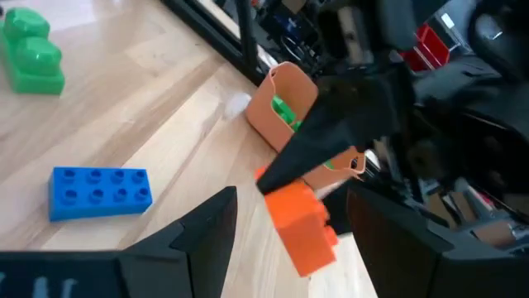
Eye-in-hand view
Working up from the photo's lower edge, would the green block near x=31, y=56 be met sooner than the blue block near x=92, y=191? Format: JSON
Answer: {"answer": "no"}
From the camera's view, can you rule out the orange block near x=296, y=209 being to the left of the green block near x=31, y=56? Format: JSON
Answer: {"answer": "yes"}
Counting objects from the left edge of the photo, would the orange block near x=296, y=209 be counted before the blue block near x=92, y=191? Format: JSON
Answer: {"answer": "no"}
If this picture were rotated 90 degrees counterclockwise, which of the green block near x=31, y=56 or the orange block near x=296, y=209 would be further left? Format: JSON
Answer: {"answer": "the green block"}
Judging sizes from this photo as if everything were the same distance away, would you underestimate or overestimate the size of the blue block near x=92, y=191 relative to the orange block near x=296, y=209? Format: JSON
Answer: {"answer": "underestimate"}
